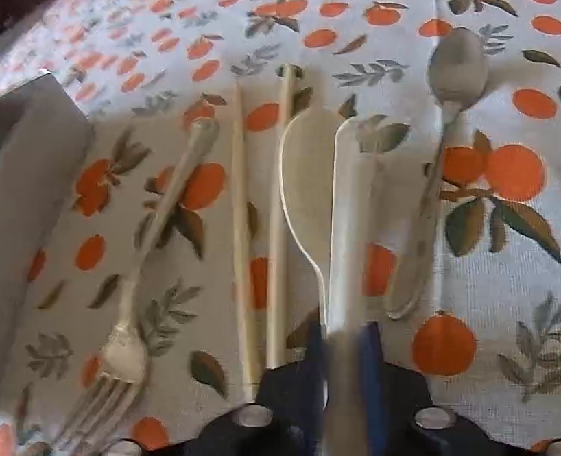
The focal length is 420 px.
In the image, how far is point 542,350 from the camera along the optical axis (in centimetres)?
10.8

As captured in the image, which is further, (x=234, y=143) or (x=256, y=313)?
(x=234, y=143)

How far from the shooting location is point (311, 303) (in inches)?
5.75

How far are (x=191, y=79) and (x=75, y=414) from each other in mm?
208

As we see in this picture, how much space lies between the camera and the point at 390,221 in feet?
0.502

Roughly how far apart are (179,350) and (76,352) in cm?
5.9

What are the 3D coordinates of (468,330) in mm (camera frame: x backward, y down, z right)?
(-121, 33, 59)

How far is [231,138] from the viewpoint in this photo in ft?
0.697

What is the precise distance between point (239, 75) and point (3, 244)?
0.555 ft

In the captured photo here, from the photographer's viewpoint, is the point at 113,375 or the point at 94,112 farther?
the point at 94,112

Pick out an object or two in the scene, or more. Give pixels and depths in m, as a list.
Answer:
- silver metal spoon (448, 112): 0.173 m
- small white plastic spoon (303, 181): 0.159 m
- large white plastic ladle-shaped spoon (352, 208): 0.141 m
- silver metal fork (125, 350): 0.163 m

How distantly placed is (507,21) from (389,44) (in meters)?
0.074

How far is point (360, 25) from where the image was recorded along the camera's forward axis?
0.236 m

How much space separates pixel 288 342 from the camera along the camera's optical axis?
14.1cm

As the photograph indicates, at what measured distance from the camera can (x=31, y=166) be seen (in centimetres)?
21.6

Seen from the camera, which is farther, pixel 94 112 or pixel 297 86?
pixel 94 112

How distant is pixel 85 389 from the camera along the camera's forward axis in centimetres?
16.0

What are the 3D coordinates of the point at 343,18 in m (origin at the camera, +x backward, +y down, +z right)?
(-0.247, -0.136, 0.037)
